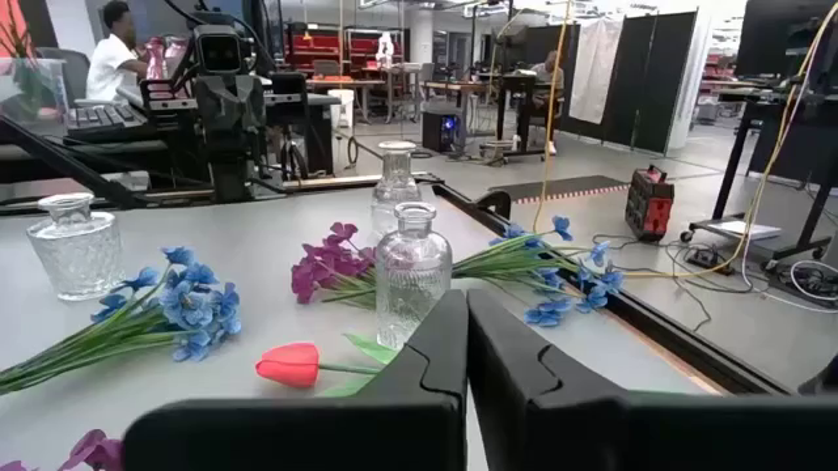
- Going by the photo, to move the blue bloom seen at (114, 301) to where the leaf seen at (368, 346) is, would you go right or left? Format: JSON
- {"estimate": "right"}
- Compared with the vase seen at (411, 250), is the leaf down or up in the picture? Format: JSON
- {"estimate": "down"}
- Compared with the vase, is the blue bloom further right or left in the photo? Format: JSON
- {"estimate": "left"}
